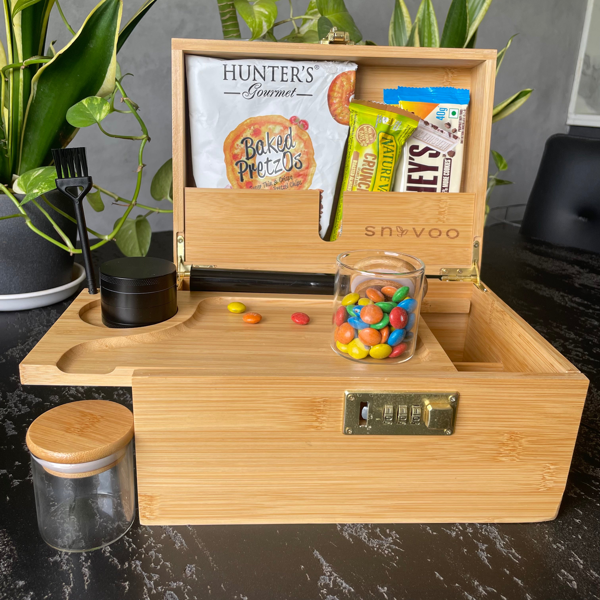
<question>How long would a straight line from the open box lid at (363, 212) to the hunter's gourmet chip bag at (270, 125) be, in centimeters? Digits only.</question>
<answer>10.8</answer>
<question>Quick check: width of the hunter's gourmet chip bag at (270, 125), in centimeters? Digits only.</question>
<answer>13.0</answer>
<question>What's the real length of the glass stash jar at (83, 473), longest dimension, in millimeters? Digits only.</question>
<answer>89</answer>
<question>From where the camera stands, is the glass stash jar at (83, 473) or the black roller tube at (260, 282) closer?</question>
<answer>glass stash jar</answer>
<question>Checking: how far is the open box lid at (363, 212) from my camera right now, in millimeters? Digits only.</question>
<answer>647</answer>
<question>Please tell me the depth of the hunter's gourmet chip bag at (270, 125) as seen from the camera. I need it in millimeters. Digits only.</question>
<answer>671</answer>
